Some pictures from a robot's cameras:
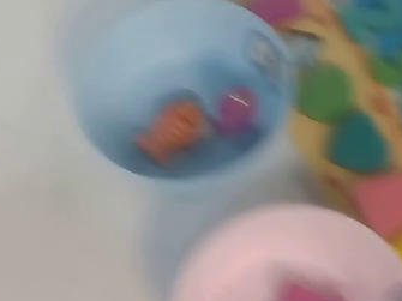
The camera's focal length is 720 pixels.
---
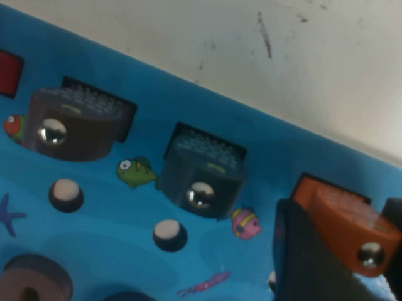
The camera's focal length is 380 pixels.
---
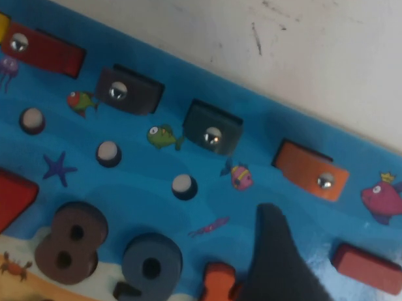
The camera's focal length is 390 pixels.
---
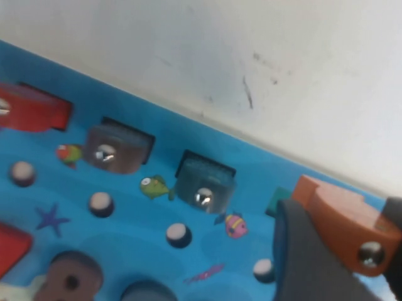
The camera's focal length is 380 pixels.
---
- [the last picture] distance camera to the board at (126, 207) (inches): 7.2
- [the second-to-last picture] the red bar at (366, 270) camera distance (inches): 7.5
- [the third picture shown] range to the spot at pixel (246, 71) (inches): 7.4
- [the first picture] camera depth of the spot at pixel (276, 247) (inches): 15.7
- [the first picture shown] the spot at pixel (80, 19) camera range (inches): 19.0
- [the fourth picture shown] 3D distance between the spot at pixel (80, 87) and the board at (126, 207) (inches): 2.4
